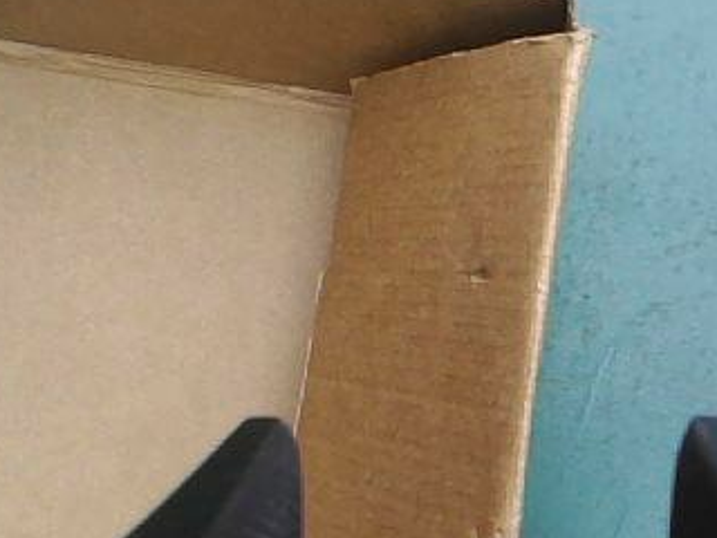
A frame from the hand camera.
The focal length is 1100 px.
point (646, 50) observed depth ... 0.358m
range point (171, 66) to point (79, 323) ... 0.080m
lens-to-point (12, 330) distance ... 0.332m
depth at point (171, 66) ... 0.336m
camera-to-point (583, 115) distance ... 0.358m
